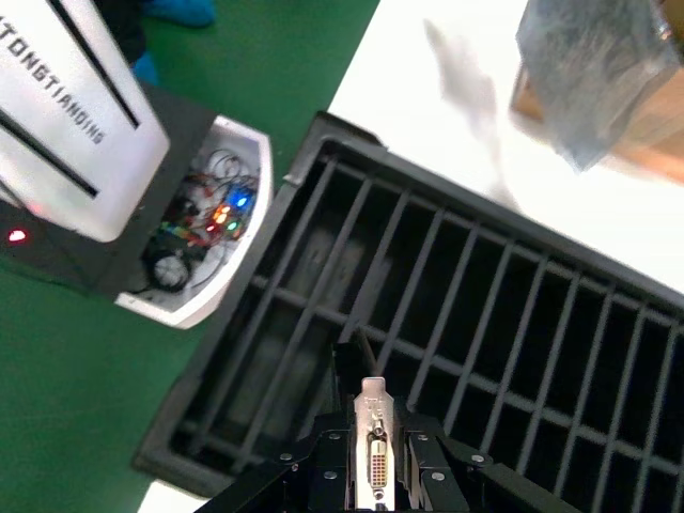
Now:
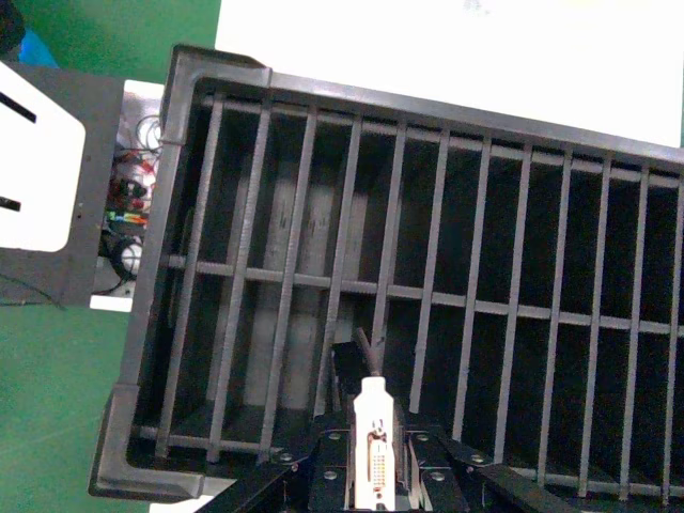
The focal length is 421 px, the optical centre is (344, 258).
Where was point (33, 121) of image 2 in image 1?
[135, 127]
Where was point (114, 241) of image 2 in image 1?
[155, 249]
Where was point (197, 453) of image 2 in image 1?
[225, 460]
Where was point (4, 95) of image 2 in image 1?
[124, 102]
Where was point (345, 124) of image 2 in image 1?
[430, 209]
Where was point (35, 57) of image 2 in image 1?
[145, 75]
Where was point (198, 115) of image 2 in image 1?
[313, 168]
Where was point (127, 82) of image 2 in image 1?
[218, 117]
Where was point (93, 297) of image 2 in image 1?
[121, 294]
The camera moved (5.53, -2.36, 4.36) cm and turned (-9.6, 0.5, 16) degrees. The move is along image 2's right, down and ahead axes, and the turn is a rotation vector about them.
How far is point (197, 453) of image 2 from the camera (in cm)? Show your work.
In image 1: (225, 460)
Lens distortion: small
Corrected for the turn = (225, 460) rotated by (9.6, -0.5, -16) degrees = (276, 403)
Parallax in x = 276 - 197 = 79 px
Pixels from centre = 276 - 344 = -68 px
Depth = (focal length * move right - pixels from centre * move ahead) / parallax = (421 * 5.53 - (-68) * 4.36) / 79 = (2328.13 - (-296.48)) / 79 = 2624.61 / 79 = 33.2 cm
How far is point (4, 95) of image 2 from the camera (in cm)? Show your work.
In image 1: (124, 102)
Lens distortion: small
Corrected for the turn = (124, 102) rotated by (9.6, -0.5, -16) degrees = (57, 91)
Parallax in x = 57 - 4 = 53 px
Pixels from centre = 57 - 344 = -287 px
Depth = (focal length * move right - pixels from centre * move ahead) / parallax = (421 * 5.53 - (-287) * 4.36) / 53 = (2328.13 - (-1251.32)) / 53 = 3579.45 / 53 = 67.5 cm
